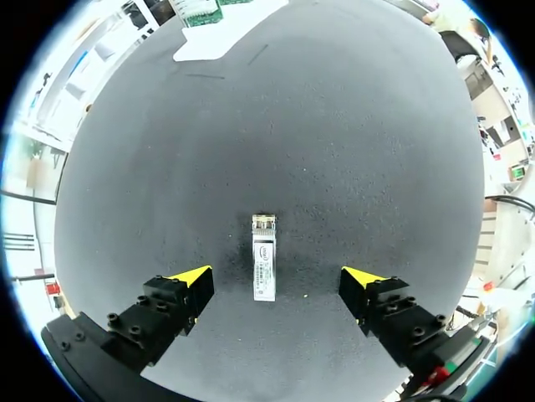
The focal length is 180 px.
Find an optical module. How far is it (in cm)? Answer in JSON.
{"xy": [265, 268], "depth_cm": 10.3}
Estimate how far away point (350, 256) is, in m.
0.107
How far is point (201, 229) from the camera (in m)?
0.114
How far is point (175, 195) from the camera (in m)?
0.117
